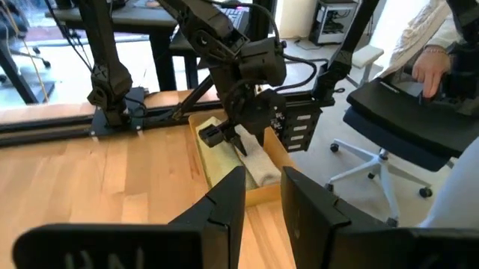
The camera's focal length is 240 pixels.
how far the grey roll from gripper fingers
384 millimeters

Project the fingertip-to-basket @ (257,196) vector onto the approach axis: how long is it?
306 millimeters

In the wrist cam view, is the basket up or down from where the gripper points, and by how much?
213 millimeters down

